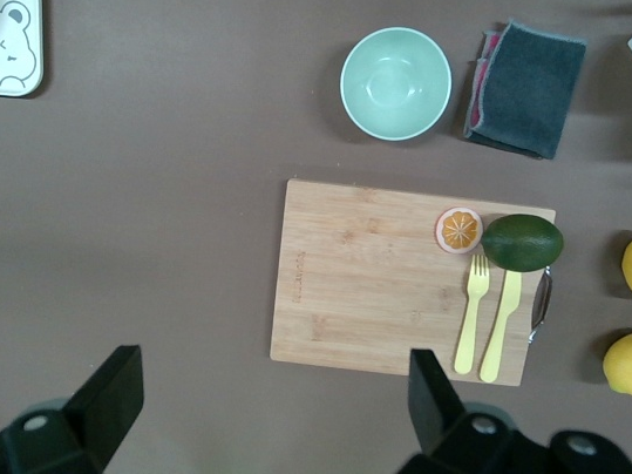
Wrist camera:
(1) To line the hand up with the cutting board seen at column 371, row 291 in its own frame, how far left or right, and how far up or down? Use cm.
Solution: 9.1 centimeters right; 10.9 centimeters down
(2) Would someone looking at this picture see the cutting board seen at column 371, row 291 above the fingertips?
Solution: yes
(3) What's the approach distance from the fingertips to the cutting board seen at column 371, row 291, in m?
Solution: 0.396 meters
